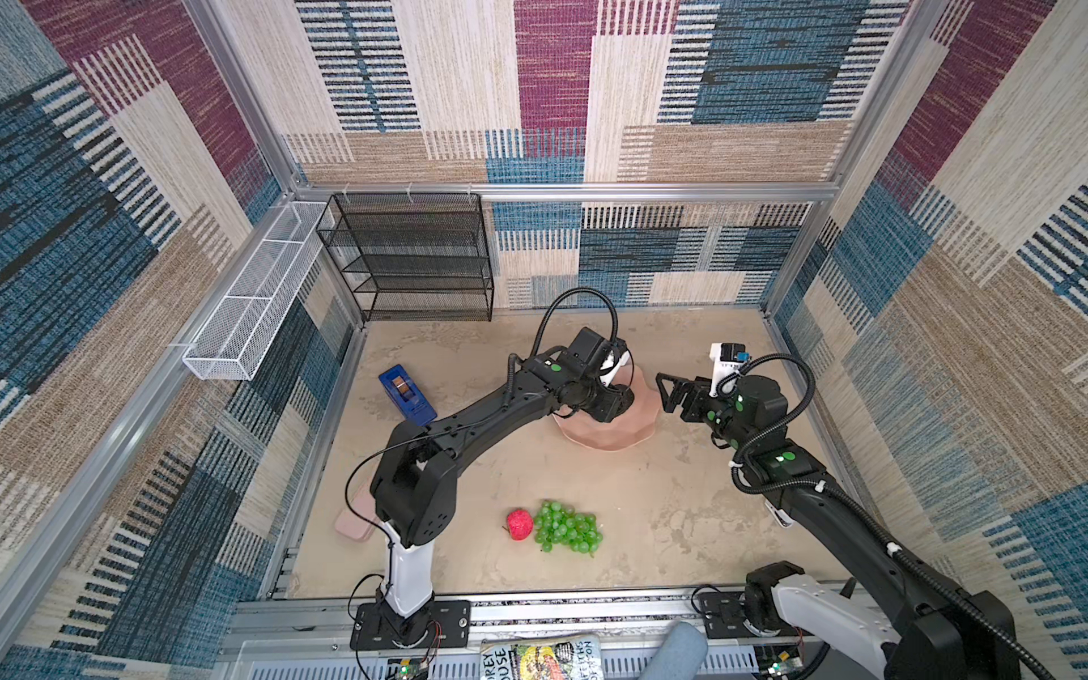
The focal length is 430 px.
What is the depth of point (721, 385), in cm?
69.8
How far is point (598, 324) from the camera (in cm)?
120.4
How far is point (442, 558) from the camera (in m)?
0.824
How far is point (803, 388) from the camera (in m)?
1.122
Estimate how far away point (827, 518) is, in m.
0.514
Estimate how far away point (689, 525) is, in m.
0.860
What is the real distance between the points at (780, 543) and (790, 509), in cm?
34.6
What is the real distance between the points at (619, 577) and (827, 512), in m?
0.416
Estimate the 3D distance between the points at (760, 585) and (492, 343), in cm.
78.5
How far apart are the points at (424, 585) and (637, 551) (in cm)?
40.3
